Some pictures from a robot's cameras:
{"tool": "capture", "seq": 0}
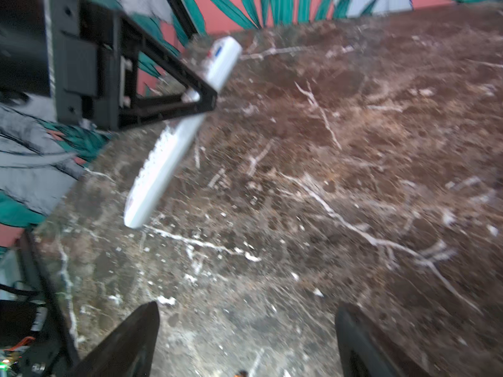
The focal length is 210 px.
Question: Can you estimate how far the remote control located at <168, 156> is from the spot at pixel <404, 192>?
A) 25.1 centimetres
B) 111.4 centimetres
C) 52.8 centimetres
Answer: A

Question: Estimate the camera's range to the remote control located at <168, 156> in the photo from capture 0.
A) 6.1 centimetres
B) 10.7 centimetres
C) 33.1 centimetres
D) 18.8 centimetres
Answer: D

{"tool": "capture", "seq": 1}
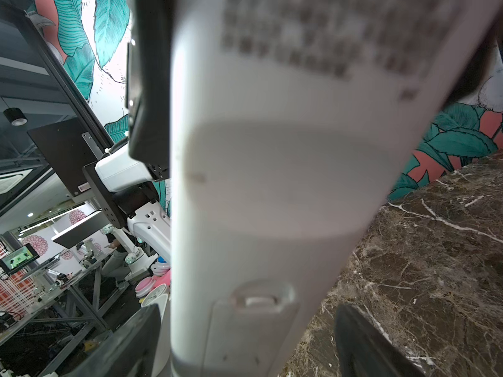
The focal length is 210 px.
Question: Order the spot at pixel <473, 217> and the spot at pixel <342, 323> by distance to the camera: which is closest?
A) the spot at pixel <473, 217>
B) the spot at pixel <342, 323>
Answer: B

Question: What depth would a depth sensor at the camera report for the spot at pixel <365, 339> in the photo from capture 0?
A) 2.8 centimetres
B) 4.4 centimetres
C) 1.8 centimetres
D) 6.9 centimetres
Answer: D

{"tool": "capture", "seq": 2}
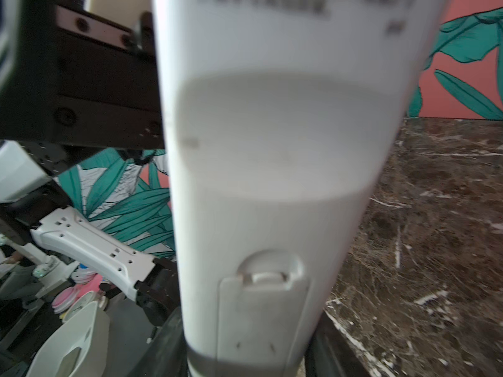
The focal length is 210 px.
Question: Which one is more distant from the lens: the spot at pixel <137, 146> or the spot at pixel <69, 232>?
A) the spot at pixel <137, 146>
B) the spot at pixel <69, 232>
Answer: B

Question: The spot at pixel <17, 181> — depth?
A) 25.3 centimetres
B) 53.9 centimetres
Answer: A

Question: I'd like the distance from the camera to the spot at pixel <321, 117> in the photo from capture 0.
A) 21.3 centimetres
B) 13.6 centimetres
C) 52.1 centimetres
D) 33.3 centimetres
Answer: D

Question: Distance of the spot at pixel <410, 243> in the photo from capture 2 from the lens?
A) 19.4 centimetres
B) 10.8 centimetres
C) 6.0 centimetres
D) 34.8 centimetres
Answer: D

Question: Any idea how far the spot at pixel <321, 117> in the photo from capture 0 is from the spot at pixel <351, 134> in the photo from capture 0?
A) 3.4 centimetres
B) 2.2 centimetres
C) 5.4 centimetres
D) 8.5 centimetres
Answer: C

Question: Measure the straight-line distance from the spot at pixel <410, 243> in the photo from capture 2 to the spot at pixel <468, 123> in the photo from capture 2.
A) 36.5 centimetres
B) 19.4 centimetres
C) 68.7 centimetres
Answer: A

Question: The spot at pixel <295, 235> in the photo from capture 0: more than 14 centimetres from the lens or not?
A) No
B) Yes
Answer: B

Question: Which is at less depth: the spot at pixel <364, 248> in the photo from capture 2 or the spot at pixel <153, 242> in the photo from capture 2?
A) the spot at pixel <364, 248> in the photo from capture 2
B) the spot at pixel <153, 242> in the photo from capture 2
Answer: A

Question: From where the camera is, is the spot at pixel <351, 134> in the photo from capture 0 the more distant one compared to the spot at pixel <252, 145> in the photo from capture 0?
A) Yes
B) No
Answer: B

